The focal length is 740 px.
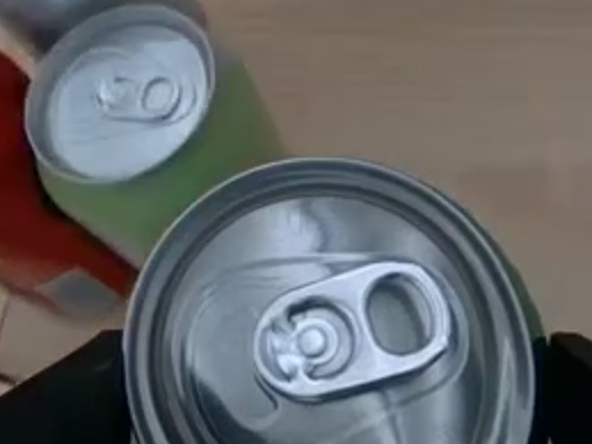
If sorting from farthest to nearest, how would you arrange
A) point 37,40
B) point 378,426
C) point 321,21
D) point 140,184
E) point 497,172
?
point 321,21 > point 497,172 > point 37,40 > point 140,184 > point 378,426

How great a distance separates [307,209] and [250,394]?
2.7 centimetres

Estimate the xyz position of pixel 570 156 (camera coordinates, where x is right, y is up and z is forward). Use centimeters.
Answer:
(10.5, 2.5, 28.7)

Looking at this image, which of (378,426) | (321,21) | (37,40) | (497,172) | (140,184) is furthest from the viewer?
(321,21)

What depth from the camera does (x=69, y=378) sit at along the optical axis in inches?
3.35

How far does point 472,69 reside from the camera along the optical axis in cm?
31.3

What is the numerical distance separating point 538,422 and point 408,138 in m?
0.22

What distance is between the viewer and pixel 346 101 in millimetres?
320

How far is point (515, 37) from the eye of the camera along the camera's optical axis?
0.32m

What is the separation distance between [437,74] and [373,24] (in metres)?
0.04

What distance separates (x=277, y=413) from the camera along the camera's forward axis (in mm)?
95

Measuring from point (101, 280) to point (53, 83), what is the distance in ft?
0.32

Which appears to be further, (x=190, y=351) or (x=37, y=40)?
(x=37, y=40)

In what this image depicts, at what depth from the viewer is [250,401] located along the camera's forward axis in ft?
0.32

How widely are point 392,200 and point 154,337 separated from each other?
3.8cm

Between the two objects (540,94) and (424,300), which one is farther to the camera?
(540,94)

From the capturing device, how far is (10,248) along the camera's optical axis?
9.24 inches

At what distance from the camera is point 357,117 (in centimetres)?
31.5

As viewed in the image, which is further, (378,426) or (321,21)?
(321,21)

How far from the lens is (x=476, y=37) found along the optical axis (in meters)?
0.32

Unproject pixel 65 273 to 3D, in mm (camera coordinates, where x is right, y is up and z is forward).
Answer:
(-82, -18, 260)

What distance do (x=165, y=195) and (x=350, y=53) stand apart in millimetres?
168

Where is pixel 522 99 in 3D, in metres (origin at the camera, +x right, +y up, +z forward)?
(0.091, 0.049, 0.302)
